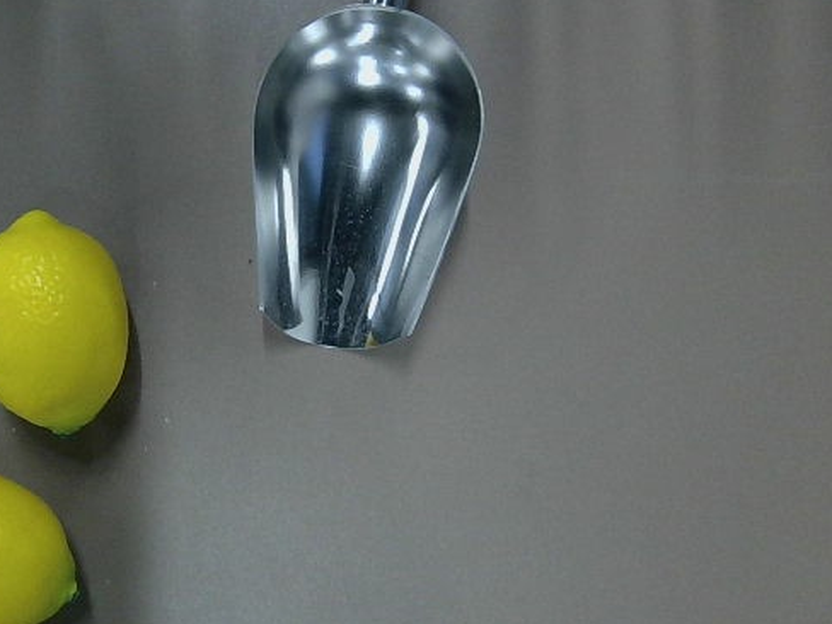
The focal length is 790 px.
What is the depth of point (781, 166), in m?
0.380
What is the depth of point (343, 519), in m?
0.376
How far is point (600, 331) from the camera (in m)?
0.379
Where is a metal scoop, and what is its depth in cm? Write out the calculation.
Location: (369, 99)
Edge pixels: (254, 121), (481, 121)
Apparent size = 481 - 254 = 227 px
Physical size ≈ 9.7 cm
Distance = focal length * physical size / apparent size = 790 * 9.7 / 227 = 33.8 cm
